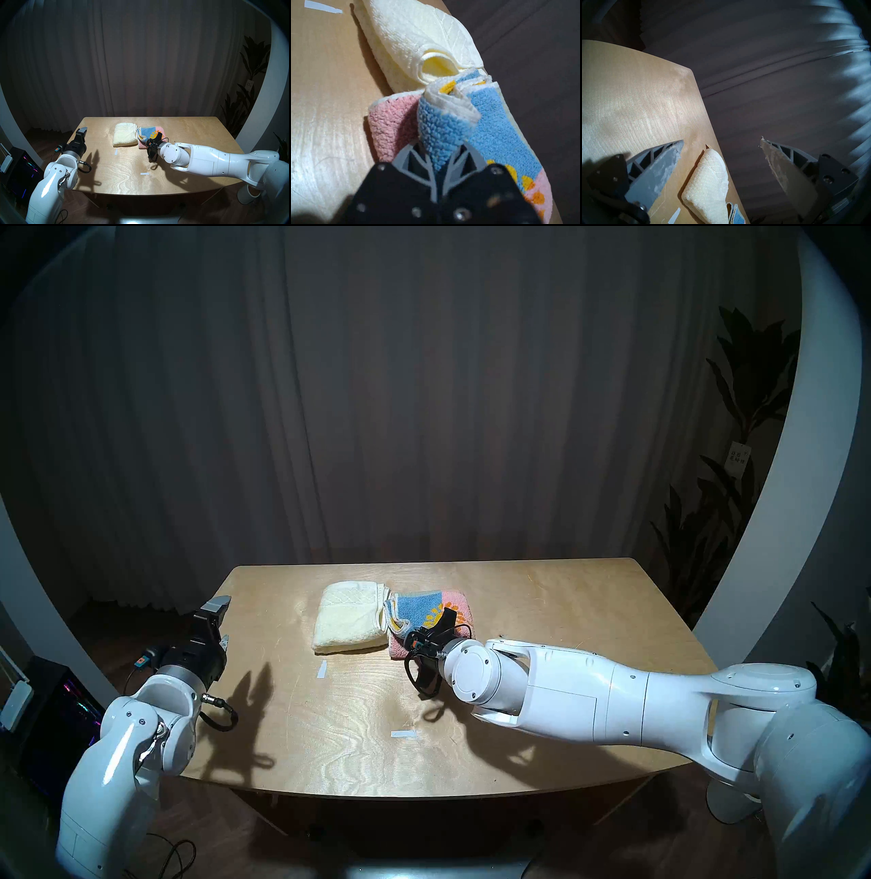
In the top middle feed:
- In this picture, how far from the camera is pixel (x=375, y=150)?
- Pixel (x=375, y=150) sits about 12.6 centimeters away.
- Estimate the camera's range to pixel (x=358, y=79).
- 14.5 centimeters, roughly.
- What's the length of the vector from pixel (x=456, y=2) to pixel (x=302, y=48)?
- Looks like 118.6 centimeters.
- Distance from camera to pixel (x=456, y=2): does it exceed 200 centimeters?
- no
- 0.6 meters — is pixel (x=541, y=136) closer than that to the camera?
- no
